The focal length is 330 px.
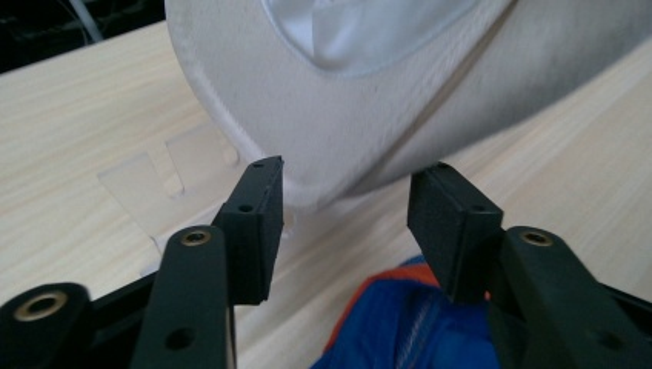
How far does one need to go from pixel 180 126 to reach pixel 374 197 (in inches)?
6.86

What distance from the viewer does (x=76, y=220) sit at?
22.7 centimetres

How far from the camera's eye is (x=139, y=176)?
0.177 metres

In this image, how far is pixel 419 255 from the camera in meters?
0.204

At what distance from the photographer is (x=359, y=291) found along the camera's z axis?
0.484ft

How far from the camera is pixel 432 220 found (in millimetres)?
94

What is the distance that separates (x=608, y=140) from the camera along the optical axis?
265 mm

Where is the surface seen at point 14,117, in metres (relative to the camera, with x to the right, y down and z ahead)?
(-0.275, -0.059, 0.293)

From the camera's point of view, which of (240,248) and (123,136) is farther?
(123,136)

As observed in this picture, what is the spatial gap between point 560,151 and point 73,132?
0.398 meters

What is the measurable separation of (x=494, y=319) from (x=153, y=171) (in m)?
0.173

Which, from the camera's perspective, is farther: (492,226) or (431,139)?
(431,139)

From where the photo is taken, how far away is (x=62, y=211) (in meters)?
0.231

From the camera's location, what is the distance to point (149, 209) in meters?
0.195

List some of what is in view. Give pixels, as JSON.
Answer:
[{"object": "white cap", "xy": [339, 116]}]

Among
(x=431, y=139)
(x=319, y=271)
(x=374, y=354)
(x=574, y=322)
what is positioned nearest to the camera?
(x=574, y=322)

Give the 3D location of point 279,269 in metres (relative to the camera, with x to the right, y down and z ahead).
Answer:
(-0.029, 0.052, 0.203)

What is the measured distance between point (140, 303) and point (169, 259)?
12mm
